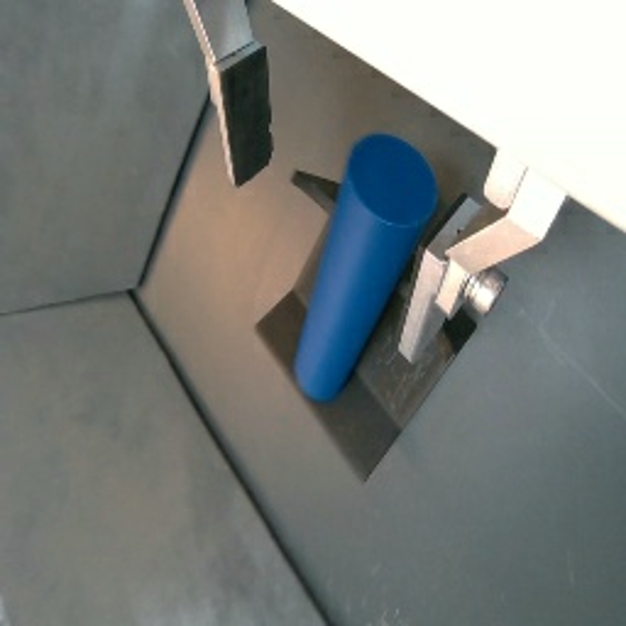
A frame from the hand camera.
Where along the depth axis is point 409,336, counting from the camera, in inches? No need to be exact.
5 in
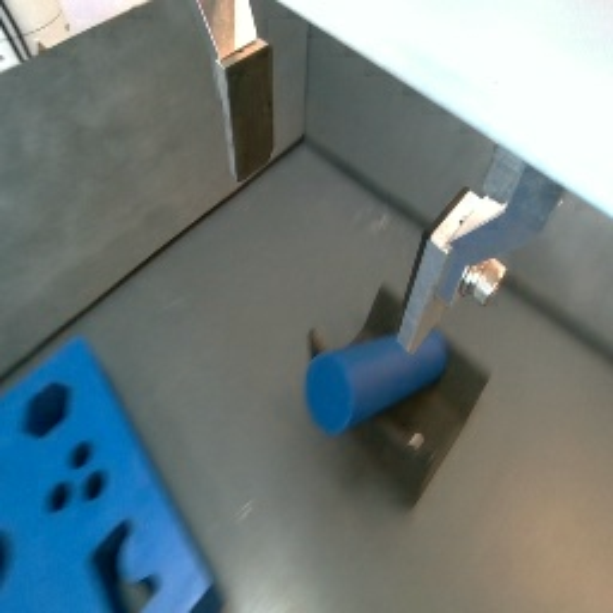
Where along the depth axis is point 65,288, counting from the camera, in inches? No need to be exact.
17 in
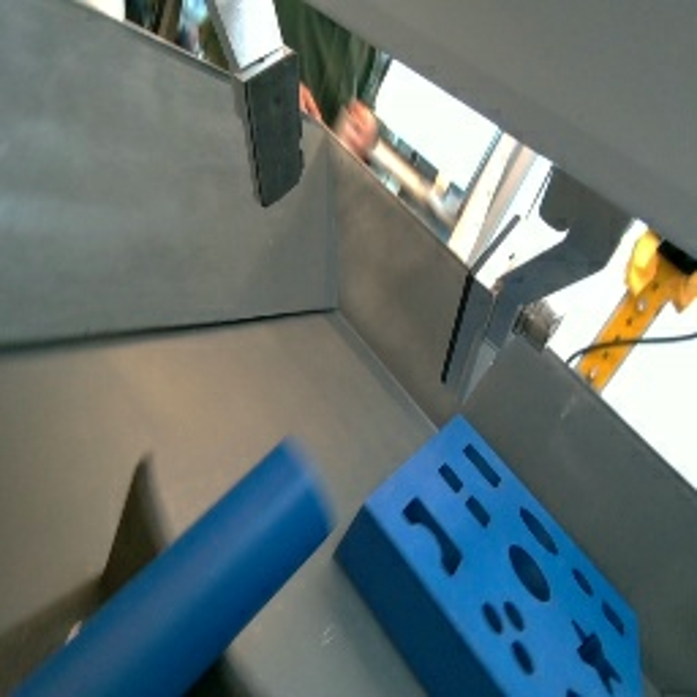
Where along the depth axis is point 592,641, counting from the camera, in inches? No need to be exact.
14 in
